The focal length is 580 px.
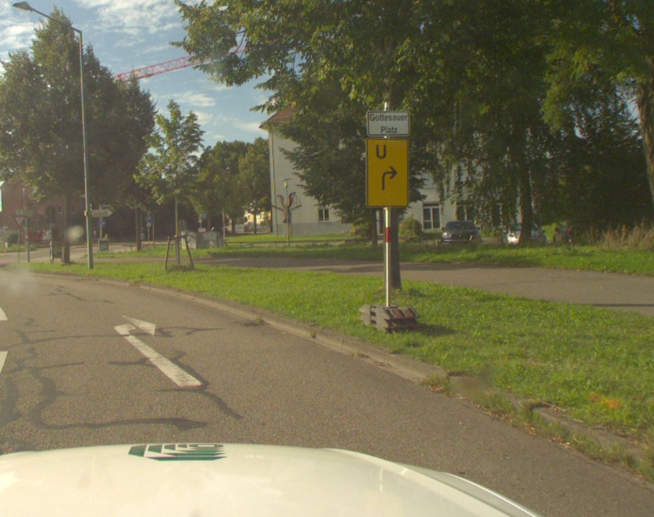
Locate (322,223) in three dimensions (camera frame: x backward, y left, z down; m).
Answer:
(-60.53, 1.14, -3.52)

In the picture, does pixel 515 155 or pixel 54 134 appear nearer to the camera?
pixel 54 134

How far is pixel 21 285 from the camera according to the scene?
627 inches

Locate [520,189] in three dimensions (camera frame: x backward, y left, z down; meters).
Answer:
(-24.49, -6.78, -2.62)

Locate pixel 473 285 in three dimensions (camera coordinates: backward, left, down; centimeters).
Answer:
(-1333, -278, 53)

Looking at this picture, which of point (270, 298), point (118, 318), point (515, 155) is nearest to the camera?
point (118, 318)

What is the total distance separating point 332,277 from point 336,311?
19.0ft

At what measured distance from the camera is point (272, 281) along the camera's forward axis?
49.0ft

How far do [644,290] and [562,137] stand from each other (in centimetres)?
1585

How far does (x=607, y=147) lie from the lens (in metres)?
26.8

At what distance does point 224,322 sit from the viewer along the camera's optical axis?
31.0 feet

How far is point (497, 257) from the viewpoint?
18352 millimetres

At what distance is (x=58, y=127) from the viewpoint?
22.2 meters

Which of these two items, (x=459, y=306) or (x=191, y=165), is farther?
(x=191, y=165)

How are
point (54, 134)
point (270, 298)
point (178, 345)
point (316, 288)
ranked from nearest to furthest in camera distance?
point (178, 345)
point (270, 298)
point (316, 288)
point (54, 134)

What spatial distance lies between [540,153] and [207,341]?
1963cm

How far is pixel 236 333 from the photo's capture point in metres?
8.38

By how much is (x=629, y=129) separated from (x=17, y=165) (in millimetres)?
23086

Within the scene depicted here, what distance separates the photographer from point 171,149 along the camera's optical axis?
60.1ft

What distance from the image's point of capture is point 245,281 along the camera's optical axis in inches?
593

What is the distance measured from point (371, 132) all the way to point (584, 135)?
21.4 metres

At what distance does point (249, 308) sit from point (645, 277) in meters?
8.43

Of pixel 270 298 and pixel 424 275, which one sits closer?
pixel 270 298
